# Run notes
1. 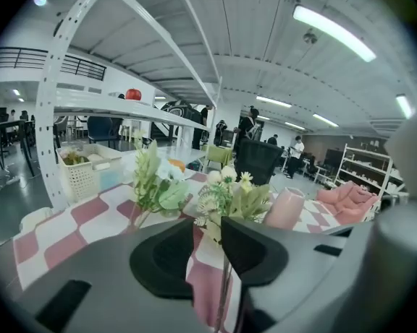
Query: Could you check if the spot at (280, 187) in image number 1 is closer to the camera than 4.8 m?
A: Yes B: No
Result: A
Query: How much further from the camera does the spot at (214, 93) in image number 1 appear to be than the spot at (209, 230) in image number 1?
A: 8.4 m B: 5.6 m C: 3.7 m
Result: C
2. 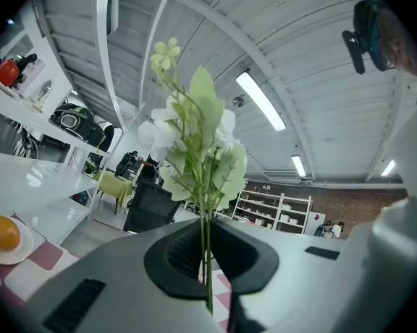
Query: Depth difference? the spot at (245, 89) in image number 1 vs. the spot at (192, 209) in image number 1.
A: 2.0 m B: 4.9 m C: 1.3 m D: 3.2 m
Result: D
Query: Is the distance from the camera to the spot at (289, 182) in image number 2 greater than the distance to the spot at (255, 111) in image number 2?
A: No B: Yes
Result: B
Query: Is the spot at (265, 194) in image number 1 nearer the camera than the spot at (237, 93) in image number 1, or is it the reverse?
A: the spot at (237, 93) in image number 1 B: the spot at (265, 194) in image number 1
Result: B
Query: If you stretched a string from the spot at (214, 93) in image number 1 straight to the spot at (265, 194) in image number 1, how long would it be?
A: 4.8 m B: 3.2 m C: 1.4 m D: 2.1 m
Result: A
